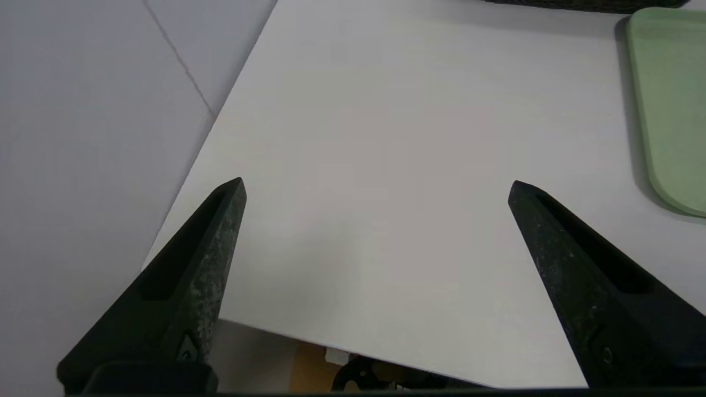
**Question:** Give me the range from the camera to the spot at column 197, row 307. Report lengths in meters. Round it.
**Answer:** 0.08 m

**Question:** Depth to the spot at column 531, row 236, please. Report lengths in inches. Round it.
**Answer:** 4 in

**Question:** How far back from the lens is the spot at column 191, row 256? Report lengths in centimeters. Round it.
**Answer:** 9 cm

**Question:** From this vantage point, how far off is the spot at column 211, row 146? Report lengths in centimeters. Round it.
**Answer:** 37 cm

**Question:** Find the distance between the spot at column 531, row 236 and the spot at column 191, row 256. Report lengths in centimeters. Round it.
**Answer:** 10 cm

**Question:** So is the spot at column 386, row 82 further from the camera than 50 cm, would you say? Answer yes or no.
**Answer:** No

